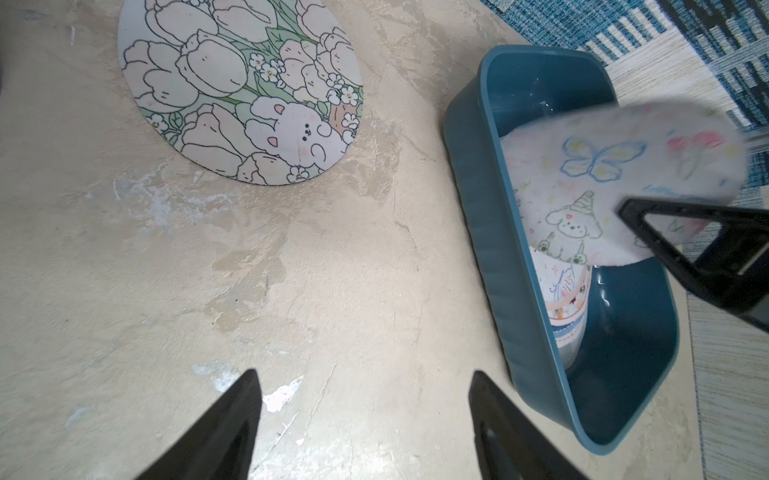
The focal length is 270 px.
Operator: For the hand to aim right at the round coaster at <241, 72>, up or down according to its camera?
Robot: Up.
Operator: Estimate the vertical offset, in the tool frame, from the end-effector axis to the blue butterfly at <591, 161>.
Robot: Up 34mm.
Operator: How far laterally do the gripper fingers have to travel to be aligned with the blue butterfly at <591, 161>?
Robot: Right 197mm.
Operator: gripper to the round coaster at <241, 72>: go left or go right?
Robot: Left.
Operator: How far in front of the tool tip does the blue butterfly at <591, 161> sit along the gripper's axis, ignoring sideways offset?
Robot: 181mm.
